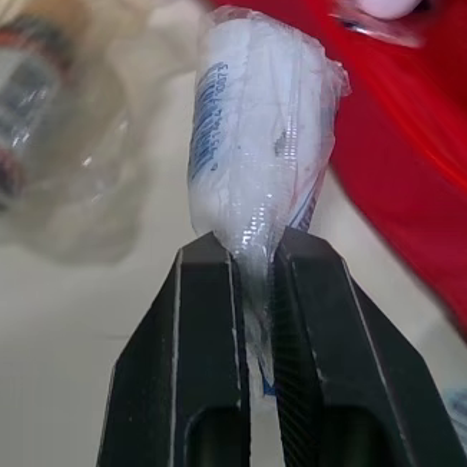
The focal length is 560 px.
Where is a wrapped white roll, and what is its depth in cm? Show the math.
Pixel: (262, 131)
Edges: (188, 183), (311, 215)
Size in pixels = sqrt((311 - 188)**2 + (215 - 183)**2) = 127 px
Physical size ~ 2.4 cm
Depth = focal length * physical size / size in pixels = 560 * 2.4 / 127 = 10.6 cm
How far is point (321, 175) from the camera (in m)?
0.112
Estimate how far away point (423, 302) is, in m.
0.152
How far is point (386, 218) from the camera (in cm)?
16.0
